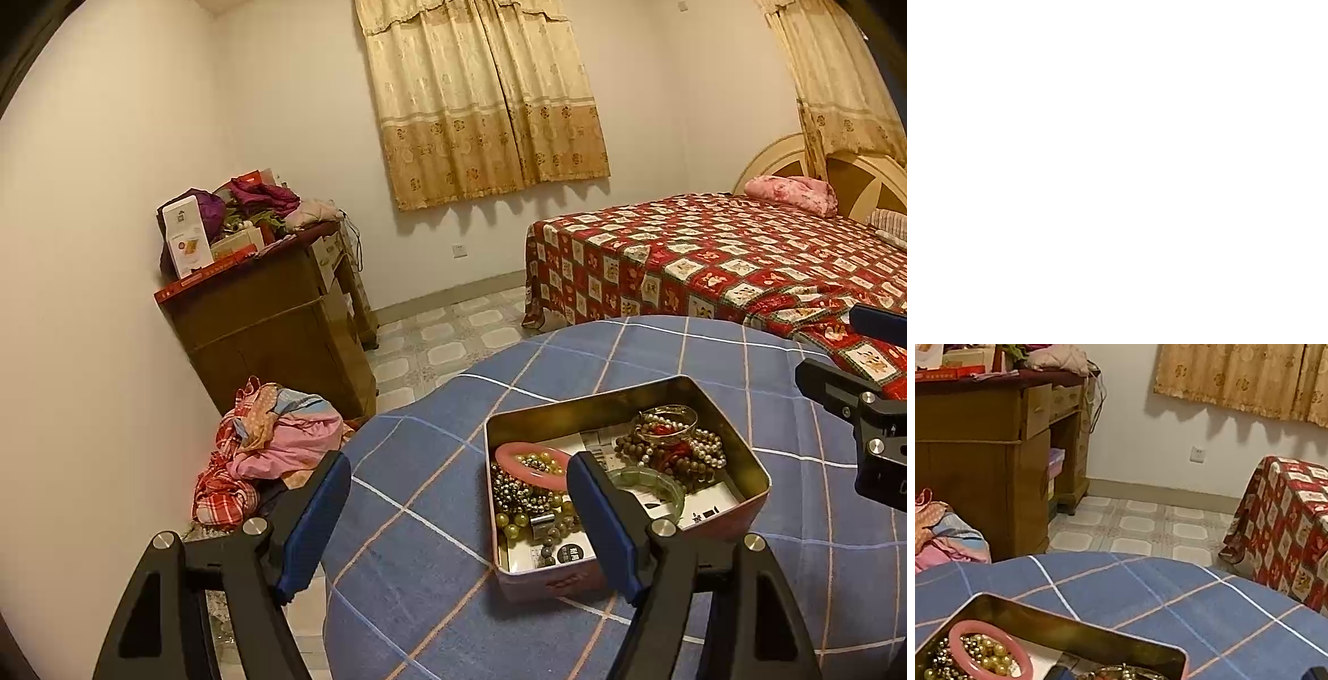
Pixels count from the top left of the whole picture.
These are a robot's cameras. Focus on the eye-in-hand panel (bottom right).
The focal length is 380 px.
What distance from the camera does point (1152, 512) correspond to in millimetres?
2297

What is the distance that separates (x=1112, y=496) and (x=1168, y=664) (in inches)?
86.22

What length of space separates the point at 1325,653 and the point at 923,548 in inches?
45.38

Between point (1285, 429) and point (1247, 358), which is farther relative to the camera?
point (1285, 429)

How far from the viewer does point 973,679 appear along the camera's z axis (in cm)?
25.5

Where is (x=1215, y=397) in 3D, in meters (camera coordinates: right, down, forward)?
(0.524, -0.686, 2.099)

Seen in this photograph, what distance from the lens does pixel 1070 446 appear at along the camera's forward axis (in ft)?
6.525

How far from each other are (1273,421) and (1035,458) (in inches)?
59.70

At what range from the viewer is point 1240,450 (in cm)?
225.5

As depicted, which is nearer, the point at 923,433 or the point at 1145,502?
the point at 923,433

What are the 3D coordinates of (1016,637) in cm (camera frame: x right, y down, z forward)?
(-10.4, 11.6, 33.6)

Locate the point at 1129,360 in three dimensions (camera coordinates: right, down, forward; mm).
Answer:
(23, -913, 2143)

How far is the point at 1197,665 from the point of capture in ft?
1.056

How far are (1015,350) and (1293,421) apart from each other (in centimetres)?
165.3

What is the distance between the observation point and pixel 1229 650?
1.112 ft

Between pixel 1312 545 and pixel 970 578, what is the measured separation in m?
0.752

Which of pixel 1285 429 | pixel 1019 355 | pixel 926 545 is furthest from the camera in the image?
pixel 1285 429

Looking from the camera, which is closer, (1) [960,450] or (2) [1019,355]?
(1) [960,450]

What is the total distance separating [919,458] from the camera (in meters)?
1.225

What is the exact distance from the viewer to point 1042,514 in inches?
60.41

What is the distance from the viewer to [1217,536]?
2054 millimetres

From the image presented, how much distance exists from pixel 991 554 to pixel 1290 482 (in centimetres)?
105.8

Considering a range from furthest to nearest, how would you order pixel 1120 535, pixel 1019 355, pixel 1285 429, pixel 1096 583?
pixel 1285 429
pixel 1120 535
pixel 1019 355
pixel 1096 583
